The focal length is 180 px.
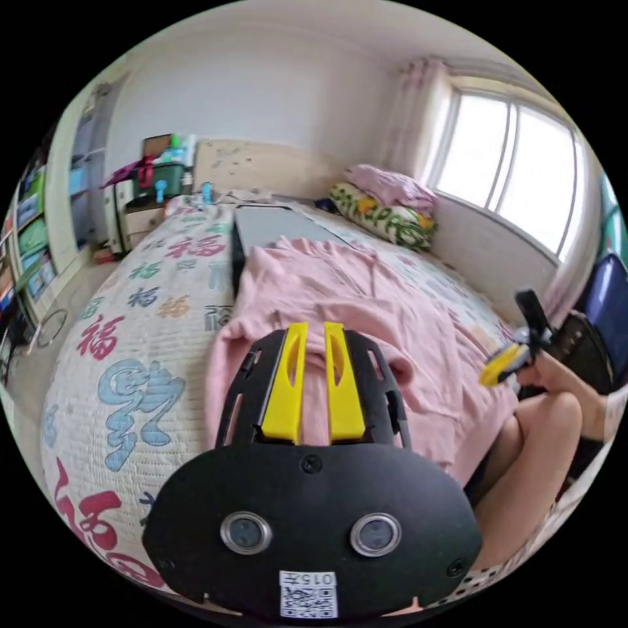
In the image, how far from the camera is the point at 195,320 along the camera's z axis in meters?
0.310

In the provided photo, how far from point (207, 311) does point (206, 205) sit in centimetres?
141.6

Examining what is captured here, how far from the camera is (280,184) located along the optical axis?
1.761m

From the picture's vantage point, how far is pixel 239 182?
1.568 m

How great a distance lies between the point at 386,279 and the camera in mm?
561

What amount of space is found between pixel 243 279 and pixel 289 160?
2144 millimetres

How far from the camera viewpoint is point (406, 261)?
986mm

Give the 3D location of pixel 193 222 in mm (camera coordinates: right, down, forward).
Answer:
(-701, -557, 811)

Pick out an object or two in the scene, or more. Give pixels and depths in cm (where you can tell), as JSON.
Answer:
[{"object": "window", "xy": [510, 170]}, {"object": "quilt", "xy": [131, 327]}, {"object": "grey flat board", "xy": [275, 226], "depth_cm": 83.9}, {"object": "pink long sleeve", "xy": [366, 308]}]

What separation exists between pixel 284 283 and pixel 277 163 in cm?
209.2

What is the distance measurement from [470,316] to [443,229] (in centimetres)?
120.7

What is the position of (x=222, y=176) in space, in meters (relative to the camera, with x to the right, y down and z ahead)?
(-1.031, -1.547, 1.450)

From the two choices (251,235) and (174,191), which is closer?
(251,235)

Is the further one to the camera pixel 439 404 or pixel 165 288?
pixel 165 288

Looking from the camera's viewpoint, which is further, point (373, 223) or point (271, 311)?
point (373, 223)

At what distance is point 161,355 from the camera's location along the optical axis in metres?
0.238

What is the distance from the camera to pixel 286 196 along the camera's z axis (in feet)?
6.118

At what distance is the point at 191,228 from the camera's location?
710 mm
